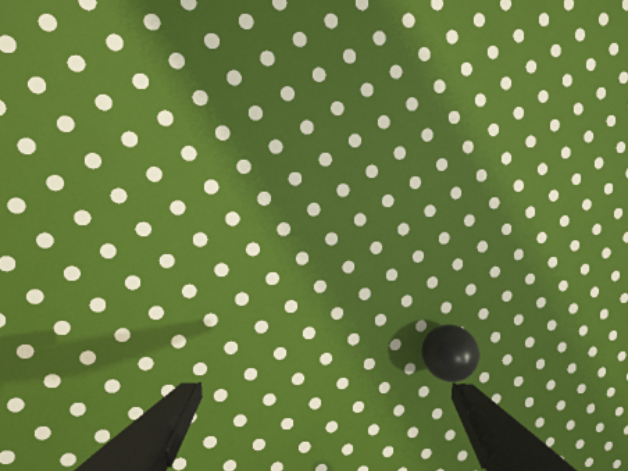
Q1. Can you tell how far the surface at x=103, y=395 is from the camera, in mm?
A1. 203 mm

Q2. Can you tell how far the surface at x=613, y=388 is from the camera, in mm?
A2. 280 mm

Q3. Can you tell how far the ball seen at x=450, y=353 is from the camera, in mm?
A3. 216 mm

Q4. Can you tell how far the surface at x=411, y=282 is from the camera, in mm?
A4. 233 mm

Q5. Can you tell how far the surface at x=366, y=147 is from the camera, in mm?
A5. 215 mm

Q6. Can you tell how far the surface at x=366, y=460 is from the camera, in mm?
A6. 243 mm

